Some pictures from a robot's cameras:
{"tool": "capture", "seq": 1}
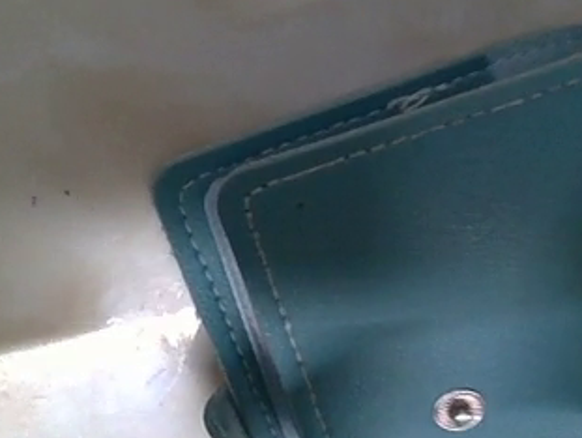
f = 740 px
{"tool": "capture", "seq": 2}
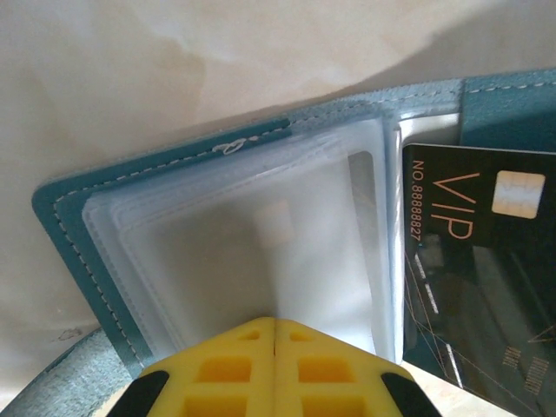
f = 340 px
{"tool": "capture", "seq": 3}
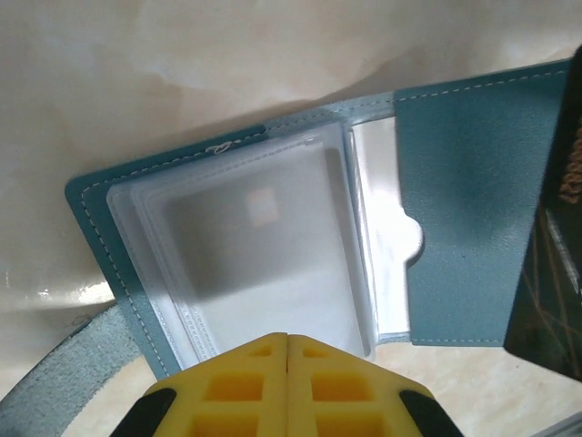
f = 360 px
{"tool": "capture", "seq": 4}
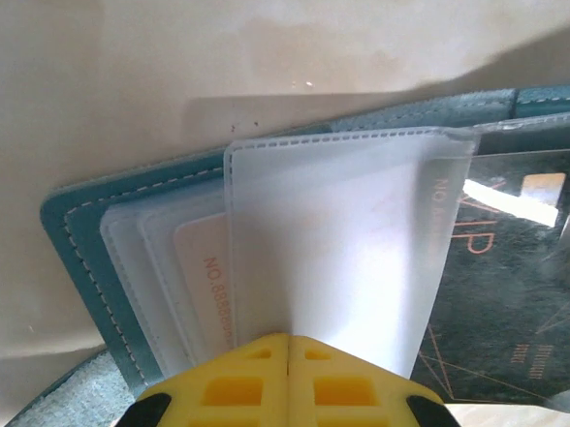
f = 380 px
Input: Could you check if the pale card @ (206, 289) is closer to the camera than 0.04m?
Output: no
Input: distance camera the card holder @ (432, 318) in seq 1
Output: Estimated at 0.112m.
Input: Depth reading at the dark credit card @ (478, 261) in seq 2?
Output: 0.089m, roughly.
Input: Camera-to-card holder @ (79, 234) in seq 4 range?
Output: The camera is 0.071m from the card holder @ (79, 234) in seq 4.
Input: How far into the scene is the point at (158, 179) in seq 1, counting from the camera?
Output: Its depth is about 0.116m.
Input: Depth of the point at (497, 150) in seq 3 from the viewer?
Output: I'd say 0.105m.
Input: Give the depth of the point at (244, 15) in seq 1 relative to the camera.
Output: Around 0.111m.
